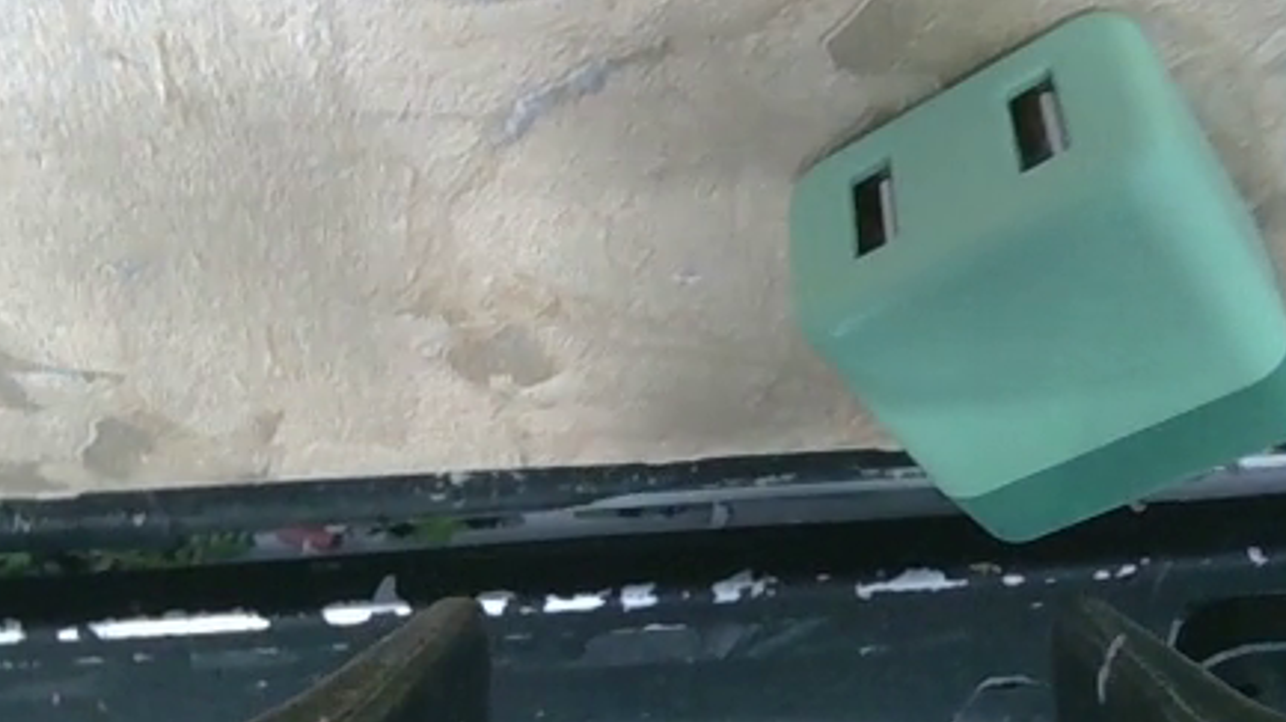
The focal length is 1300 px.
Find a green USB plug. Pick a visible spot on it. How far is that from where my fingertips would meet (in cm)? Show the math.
Where the fingertips would meet: at (770, 623), depth ≈ 15.0 cm
Green USB plug: at (1043, 313), depth ≈ 12.4 cm
Forward = object depth - fingertip depth = 12.4 - 15.0 = -2.6 cm
Right of the fingertips ≈ 2.7 cm
Down from the fingertips ≈ -3.2 cm
Distance = √(forward² + right² + down²) = √((-2.6)² + 2.7² + (-3.2)²) = 4.9 cm
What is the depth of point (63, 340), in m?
0.158
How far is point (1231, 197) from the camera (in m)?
0.128
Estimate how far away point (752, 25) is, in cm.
12.6
